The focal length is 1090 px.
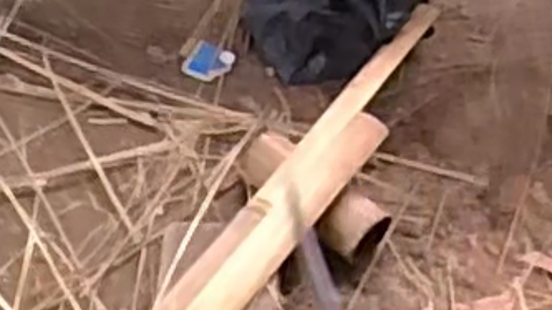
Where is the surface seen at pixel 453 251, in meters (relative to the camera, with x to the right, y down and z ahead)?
(0.158, 0.086, 0.977)

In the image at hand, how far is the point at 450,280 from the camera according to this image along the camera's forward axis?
0.96m

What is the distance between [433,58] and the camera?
108.1cm

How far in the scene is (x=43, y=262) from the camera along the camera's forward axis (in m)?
0.94

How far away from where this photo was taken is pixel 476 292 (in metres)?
0.96

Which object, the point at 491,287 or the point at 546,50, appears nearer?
the point at 491,287

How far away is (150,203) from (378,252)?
209mm

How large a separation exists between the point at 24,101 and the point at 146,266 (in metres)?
0.22

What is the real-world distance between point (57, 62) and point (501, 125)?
0.43 metres

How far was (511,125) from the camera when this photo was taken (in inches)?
40.93

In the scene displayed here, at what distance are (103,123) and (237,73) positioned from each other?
0.456 feet

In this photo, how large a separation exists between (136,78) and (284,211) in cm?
25.0

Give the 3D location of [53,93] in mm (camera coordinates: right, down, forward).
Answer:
(-213, -59, 1051)

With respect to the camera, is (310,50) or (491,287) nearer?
(491,287)

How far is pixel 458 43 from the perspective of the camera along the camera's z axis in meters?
1.09

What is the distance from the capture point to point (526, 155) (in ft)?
3.33

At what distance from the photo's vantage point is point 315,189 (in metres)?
0.90

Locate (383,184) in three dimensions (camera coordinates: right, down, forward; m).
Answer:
(0.099, 0.027, 1.006)

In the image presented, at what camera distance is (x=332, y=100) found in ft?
3.33

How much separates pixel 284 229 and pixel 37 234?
0.735 ft
